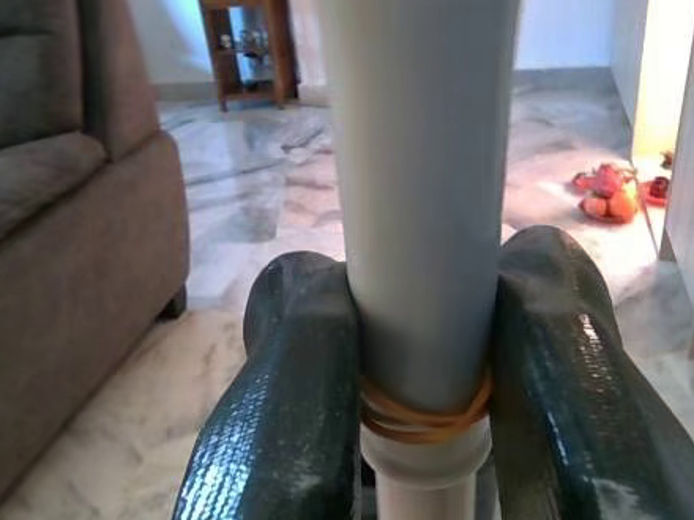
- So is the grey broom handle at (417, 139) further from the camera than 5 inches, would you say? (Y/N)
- N
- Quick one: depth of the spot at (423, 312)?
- approx. 3 inches
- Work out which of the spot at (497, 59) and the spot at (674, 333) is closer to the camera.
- the spot at (497, 59)
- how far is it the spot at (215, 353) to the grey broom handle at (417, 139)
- approx. 55 inches
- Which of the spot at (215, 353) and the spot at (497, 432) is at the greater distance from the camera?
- the spot at (215, 353)
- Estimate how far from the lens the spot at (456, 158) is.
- approx. 3 inches
